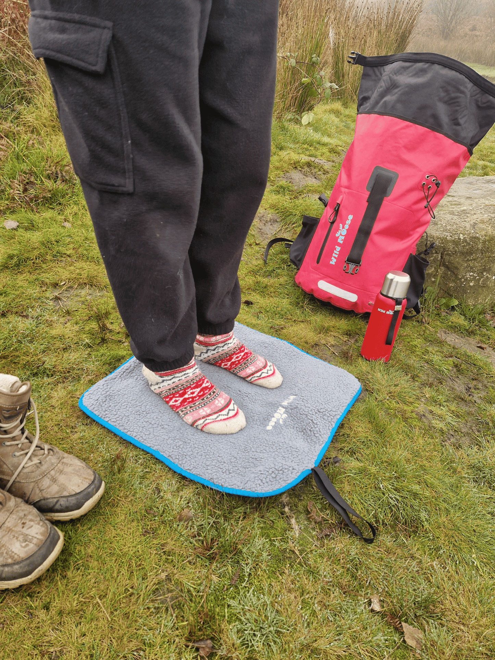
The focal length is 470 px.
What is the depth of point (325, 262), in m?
1.34
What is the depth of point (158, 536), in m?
0.76
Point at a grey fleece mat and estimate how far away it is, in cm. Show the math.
Pixel: (267, 416)
Edge pixels: (81, 408), (344, 414)
Size in the image = √((344 - 81)² + (414 - 408)²) = 263 px
Physical size ≈ 52.2 cm
Depth = focal length × physical size / size in the image = 470 × 52.2 / 263 = 93.3 cm
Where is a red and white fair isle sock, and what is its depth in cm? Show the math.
Pixel: (197, 398)
Edge pixels: (143, 367), (243, 427)
Size in the image = √((243 - 143)² + (427 - 367)²) = 117 px
Physical size ≈ 22.8 cm
Depth = focal length × physical size / size in the image = 470 × 22.8 / 117 = 91.6 cm
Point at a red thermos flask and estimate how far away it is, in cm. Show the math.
Pixel: (386, 316)
Edge pixels: (372, 359), (400, 271)
Size in the image = √((400 - 372)² + (359 - 271)²) = 92 px
Physical size ≈ 22.4 cm
Depth = focal length × physical size / size in the image = 470 × 22.4 / 92 = 114.4 cm
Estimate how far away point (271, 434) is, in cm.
93.2
